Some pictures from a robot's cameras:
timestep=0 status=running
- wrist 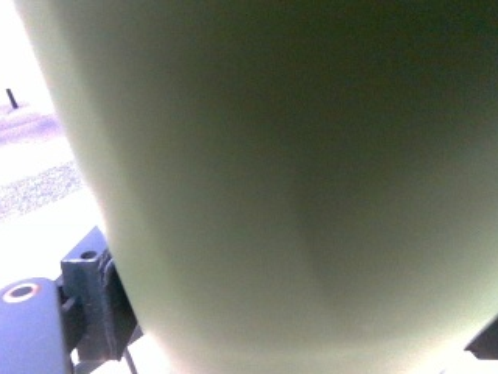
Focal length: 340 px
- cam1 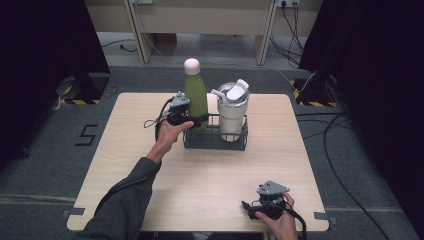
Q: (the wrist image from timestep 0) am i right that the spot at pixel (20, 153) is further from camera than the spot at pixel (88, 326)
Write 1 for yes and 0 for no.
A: 1
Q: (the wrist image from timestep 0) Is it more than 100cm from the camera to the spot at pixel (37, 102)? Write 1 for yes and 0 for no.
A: 1
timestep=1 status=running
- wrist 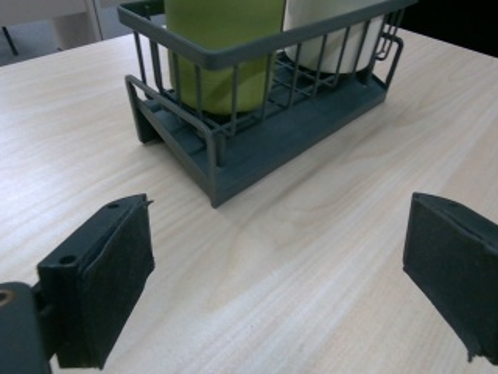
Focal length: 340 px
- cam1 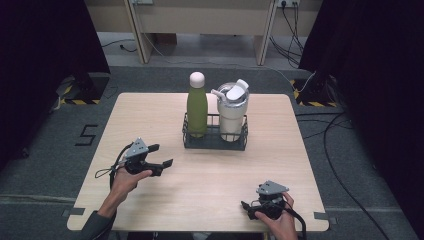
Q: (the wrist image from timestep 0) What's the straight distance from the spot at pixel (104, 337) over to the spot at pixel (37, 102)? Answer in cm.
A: 220.3cm.
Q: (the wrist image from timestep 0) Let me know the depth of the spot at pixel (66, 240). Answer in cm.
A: 29.0cm.
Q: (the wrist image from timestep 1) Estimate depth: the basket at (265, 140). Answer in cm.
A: 25.4cm.
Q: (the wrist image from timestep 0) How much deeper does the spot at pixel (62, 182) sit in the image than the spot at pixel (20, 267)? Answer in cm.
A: 109.4cm.
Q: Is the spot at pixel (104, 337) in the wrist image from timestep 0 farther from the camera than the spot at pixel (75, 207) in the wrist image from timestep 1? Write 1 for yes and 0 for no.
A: 0
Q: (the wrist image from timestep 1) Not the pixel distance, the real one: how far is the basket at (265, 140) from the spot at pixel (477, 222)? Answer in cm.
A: 18.7cm.
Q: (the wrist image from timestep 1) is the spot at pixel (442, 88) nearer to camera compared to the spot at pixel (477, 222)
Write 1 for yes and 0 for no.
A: 0
